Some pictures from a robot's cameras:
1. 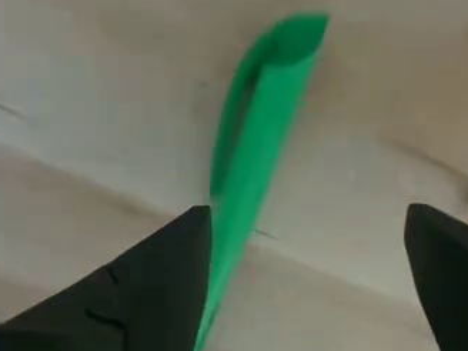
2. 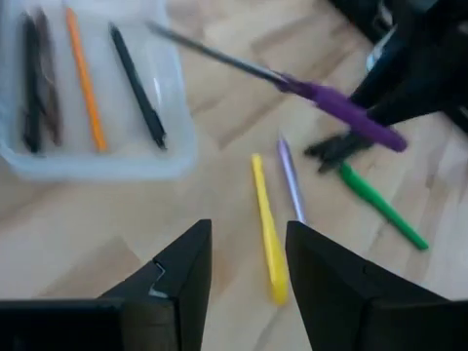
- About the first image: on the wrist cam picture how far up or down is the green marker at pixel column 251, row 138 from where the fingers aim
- Up: 1.4 cm.
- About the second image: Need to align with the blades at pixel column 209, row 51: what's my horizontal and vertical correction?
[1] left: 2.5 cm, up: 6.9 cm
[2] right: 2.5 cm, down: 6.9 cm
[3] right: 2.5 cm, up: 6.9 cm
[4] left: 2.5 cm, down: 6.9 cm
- 1
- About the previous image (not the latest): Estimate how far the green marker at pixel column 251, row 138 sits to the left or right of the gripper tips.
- Left: 1.8 cm.
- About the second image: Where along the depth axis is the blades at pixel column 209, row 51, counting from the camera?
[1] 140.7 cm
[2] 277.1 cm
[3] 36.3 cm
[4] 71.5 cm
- 3
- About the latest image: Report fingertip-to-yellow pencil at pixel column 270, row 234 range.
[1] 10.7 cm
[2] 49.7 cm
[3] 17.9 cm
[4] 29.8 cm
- 3
